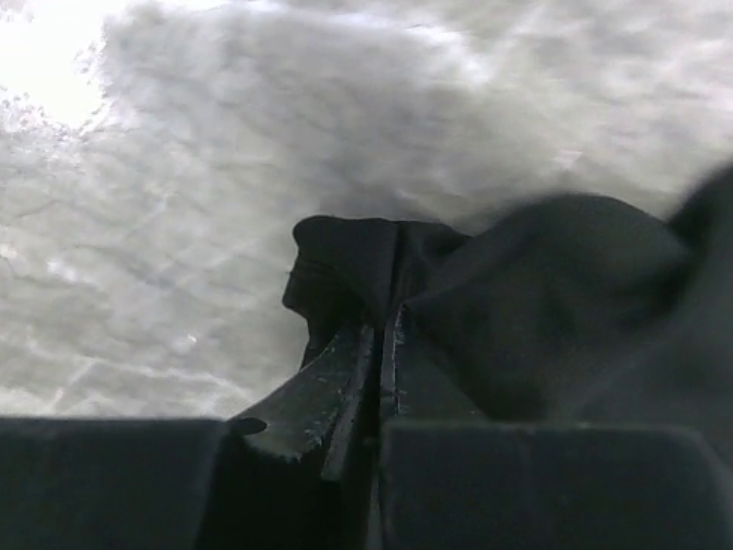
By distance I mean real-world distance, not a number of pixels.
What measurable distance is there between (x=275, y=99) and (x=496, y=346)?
3.73 inches

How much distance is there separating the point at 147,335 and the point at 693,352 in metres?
0.168

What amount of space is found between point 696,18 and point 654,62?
15 millimetres

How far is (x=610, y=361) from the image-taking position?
18.5cm

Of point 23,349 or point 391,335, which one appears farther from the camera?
point 23,349

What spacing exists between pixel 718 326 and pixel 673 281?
24mm

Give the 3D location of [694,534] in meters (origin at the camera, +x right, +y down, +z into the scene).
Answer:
(0.017, 0.013, 0.030)

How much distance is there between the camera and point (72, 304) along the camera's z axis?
6.02 inches

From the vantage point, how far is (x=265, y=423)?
7.9 cm

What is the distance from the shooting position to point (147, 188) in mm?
143

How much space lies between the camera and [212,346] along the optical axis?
166mm

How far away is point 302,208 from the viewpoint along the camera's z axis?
6.00 inches

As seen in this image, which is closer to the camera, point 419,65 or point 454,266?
point 419,65

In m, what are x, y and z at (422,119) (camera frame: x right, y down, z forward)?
(0.014, -0.039, 0.147)

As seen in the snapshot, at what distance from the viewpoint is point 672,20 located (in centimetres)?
14.7

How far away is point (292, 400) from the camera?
0.088 m

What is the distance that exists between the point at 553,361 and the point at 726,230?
0.067 metres

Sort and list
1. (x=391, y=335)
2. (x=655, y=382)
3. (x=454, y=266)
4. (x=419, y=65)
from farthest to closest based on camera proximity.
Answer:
(x=655, y=382) → (x=454, y=266) → (x=419, y=65) → (x=391, y=335)

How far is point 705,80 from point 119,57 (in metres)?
0.151

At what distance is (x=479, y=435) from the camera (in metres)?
0.034

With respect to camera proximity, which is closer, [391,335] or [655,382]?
[391,335]

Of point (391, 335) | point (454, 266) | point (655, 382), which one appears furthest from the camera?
point (655, 382)

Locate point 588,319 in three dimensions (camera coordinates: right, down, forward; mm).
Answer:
(68, 14, 180)
